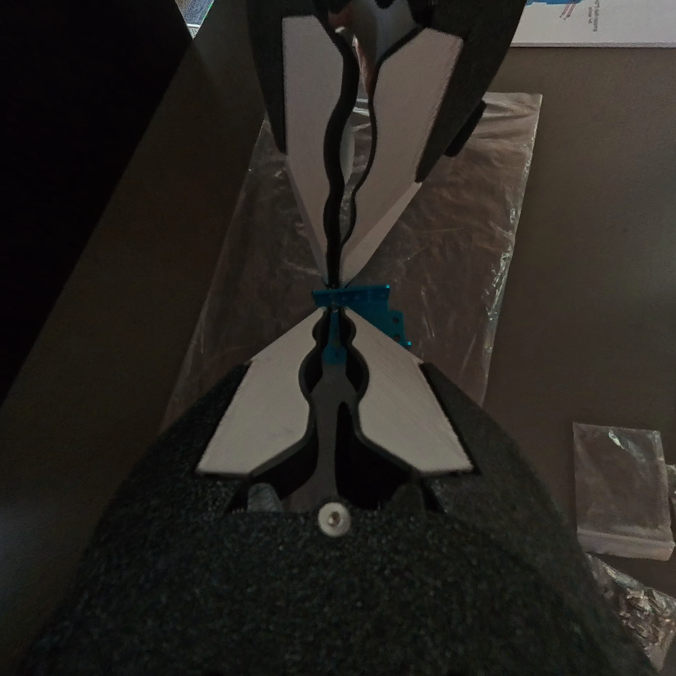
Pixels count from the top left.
The estimated depth of the spot at (535,325) from the camera is 159 mm.
The z-distance from the camera to the spot at (101,384) is 182 mm.
The estimated depth of the spot at (208,238) from the camera is 191 mm.
The range from the camera to the spot at (174,308) is 185 mm.
Along the camera's viewing axis, the spot at (608,47) is 180 mm out.
